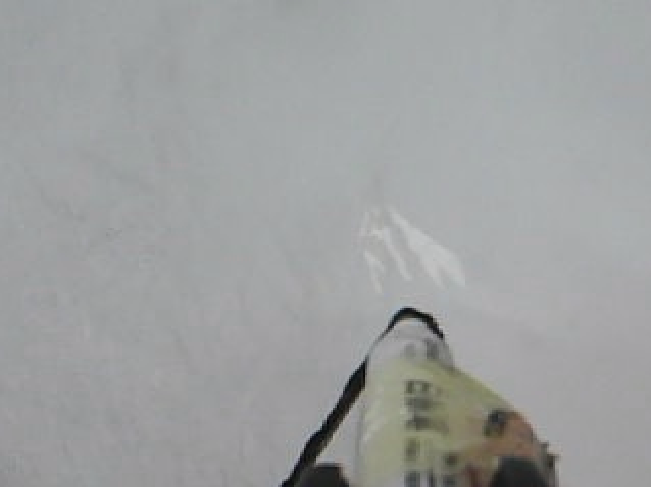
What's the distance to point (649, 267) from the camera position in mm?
I'd say 173 millimetres.
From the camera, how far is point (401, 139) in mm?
208 millimetres.
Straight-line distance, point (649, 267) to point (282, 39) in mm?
They're about 101 millimetres apart.
